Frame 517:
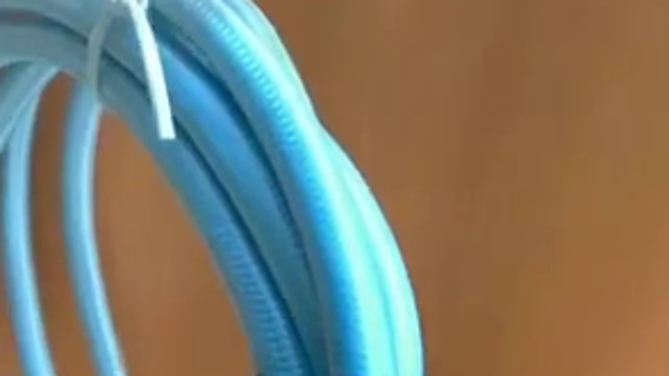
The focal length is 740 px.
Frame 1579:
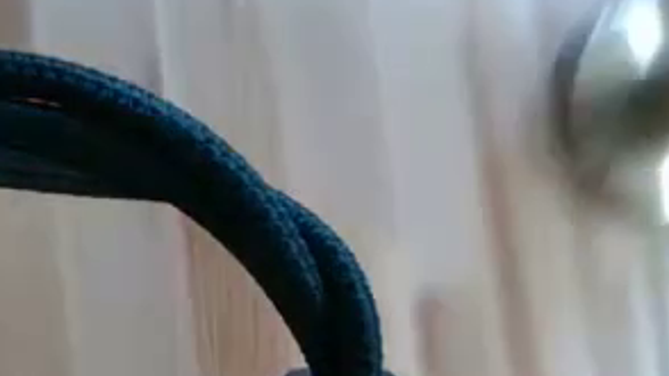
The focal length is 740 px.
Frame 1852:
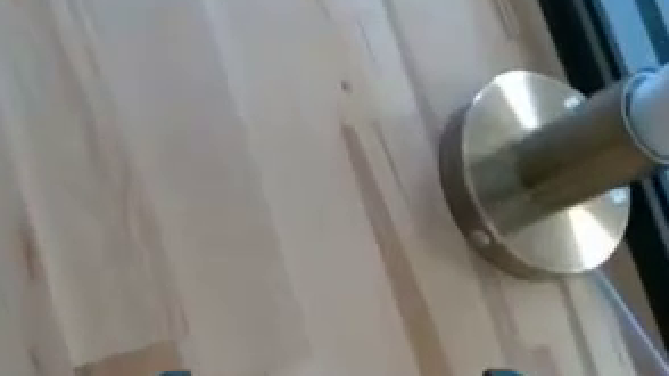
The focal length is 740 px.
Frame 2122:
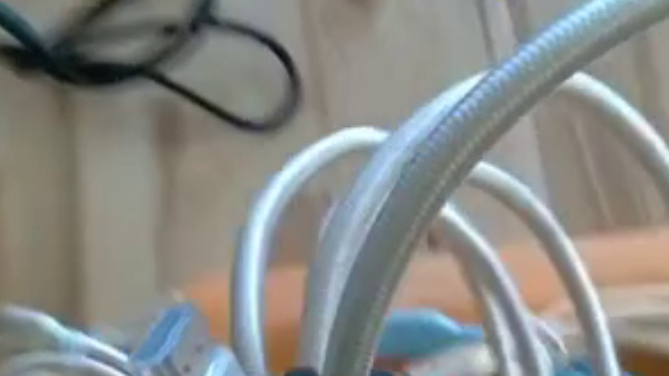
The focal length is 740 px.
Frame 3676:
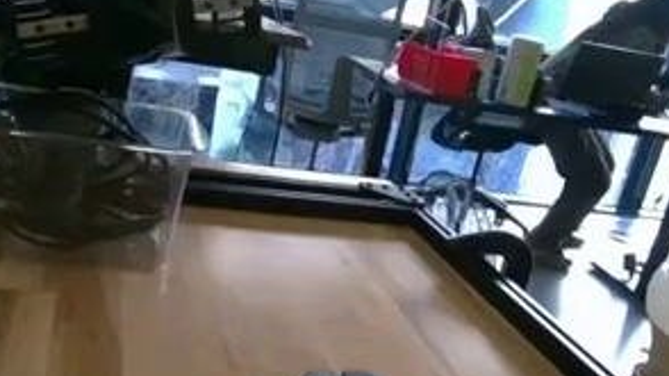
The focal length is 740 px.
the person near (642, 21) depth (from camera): 308.2 cm
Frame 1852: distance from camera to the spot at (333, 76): 33.4 cm
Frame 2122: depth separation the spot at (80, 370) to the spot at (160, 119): 5.5 cm
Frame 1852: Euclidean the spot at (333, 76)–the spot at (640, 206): 16.8 cm
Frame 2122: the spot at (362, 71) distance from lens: 36.1 cm
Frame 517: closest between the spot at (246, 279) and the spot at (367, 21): the spot at (246, 279)
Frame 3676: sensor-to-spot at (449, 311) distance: 61.5 cm
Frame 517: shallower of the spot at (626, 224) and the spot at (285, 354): the spot at (285, 354)
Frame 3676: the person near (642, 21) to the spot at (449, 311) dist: 280.8 cm
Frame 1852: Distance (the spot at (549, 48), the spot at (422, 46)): 7.9 cm
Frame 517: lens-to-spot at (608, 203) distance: 17.9 cm
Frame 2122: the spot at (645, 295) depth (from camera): 26.6 cm
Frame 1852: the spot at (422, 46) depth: 36.2 cm
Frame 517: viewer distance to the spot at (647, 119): 16.9 cm
